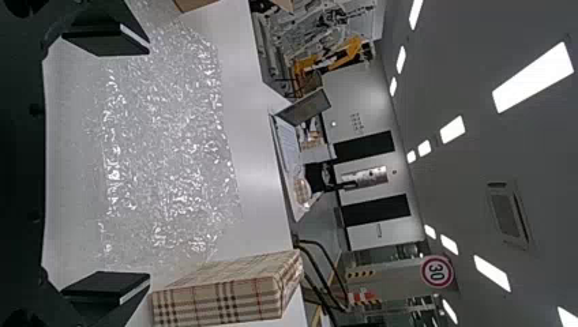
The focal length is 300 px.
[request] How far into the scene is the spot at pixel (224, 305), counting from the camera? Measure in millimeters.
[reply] 220 mm
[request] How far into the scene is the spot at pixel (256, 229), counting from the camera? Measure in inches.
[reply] 19.8 in
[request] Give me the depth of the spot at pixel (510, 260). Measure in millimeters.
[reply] 3985 mm
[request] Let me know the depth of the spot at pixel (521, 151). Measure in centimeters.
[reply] 318.9 cm
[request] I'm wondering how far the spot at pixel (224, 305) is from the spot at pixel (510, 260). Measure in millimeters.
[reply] 4969 mm
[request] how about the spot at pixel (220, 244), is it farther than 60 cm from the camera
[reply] No
